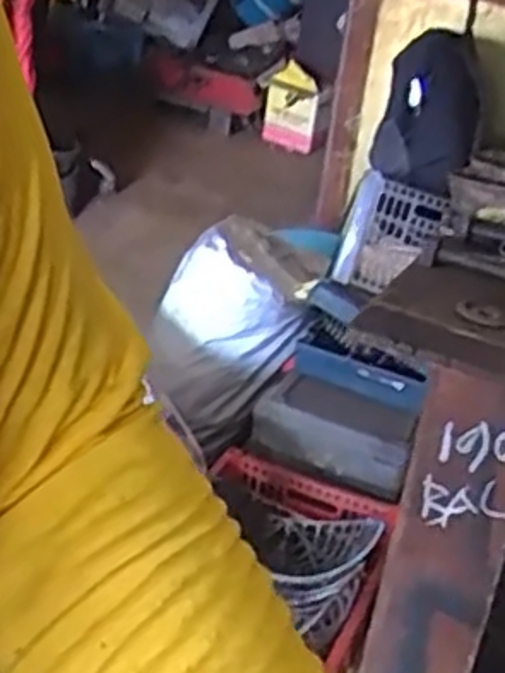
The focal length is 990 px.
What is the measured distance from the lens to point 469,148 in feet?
5.17

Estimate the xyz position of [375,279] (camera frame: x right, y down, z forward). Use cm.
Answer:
(20.0, -9.3, 163.3)

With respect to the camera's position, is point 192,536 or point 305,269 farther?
point 305,269

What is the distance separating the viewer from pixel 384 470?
1606 millimetres

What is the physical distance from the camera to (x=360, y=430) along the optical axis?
1633 mm

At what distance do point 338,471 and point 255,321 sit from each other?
0.907ft

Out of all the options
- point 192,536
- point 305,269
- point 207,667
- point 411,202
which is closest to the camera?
point 207,667

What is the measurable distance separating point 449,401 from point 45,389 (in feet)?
2.57

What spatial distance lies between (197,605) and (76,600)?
37 mm

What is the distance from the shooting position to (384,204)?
1.65 meters

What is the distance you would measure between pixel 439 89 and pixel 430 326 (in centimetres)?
68.8

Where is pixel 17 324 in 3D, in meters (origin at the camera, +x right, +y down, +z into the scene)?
(-0.070, -0.004, 0.292)

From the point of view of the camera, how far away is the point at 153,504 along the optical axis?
0.32m

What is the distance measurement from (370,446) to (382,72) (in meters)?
0.78

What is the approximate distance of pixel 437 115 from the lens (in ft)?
5.34

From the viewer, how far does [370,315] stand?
105.5 centimetres

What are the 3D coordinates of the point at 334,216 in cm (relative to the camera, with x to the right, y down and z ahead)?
(18.2, -26.7, 221.0)

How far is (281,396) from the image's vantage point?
167.2 cm

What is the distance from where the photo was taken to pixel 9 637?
312 millimetres

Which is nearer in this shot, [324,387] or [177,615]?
[177,615]

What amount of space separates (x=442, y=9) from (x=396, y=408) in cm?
75.3

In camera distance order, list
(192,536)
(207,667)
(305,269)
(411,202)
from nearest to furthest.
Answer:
(207,667) < (192,536) < (411,202) < (305,269)

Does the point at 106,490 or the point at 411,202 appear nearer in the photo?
the point at 106,490
